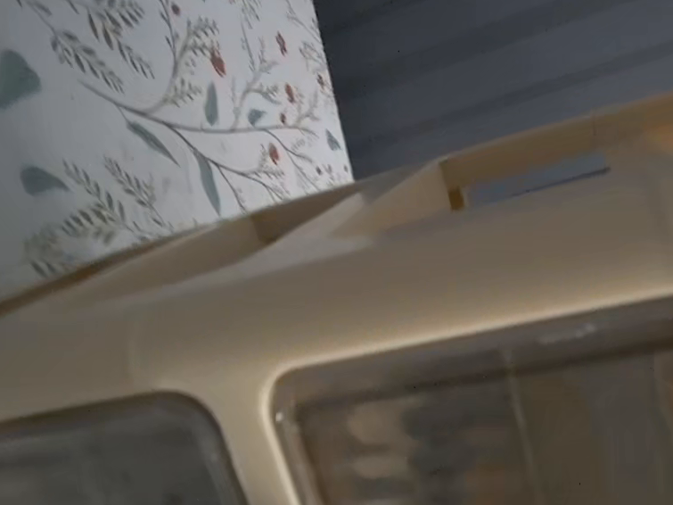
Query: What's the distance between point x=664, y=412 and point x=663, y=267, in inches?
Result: about 0.7 in
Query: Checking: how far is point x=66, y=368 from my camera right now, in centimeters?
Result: about 9.5 cm
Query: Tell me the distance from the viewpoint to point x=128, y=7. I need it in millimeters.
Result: about 350 mm
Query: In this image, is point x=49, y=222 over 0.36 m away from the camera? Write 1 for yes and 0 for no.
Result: 0
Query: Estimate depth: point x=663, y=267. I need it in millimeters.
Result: about 66 mm
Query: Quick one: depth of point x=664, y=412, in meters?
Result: about 0.071 m
